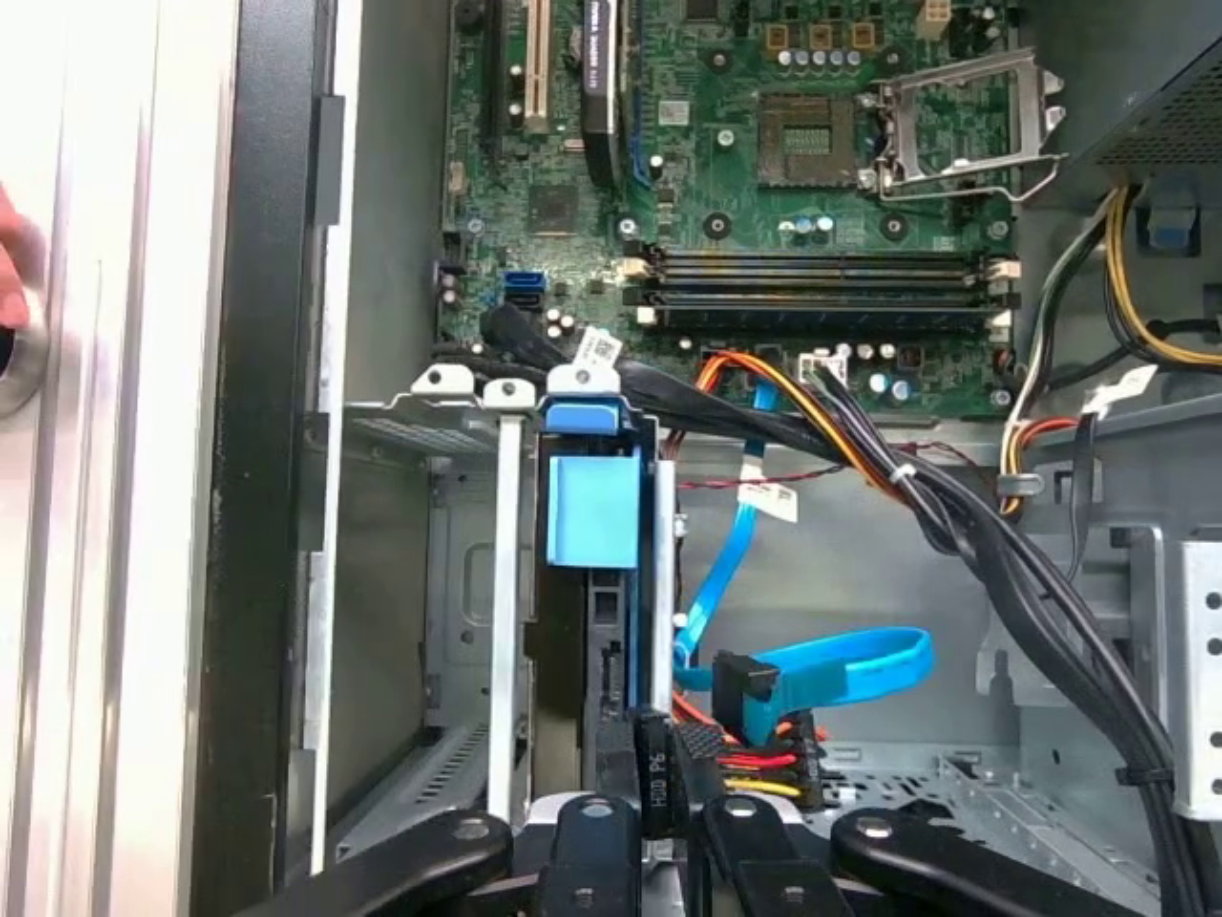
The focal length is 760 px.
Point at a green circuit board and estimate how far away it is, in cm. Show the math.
Position in the image: (715, 94)
Opposite edges: (448, 185), (1009, 213)
Size in the image = √((1009 - 448)² + (213 - 185)²) = 562 px
Real size ≈ 23.9 cm
Distance = focal length · real size / size in the image = 760 · 23.9 / 562 = 32.3 cm
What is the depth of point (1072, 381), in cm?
31.9
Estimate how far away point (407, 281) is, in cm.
28.3
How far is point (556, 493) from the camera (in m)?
0.178
